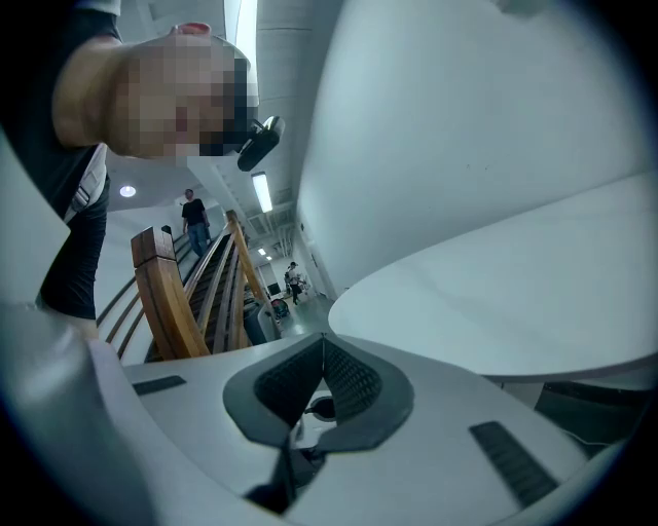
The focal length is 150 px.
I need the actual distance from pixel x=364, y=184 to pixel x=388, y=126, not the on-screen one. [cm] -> 41.0
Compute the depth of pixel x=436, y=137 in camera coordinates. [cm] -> 43.1
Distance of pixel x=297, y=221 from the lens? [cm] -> 352.2
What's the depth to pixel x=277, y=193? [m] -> 2.974
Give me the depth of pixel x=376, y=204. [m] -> 0.954
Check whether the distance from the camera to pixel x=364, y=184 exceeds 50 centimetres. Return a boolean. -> True
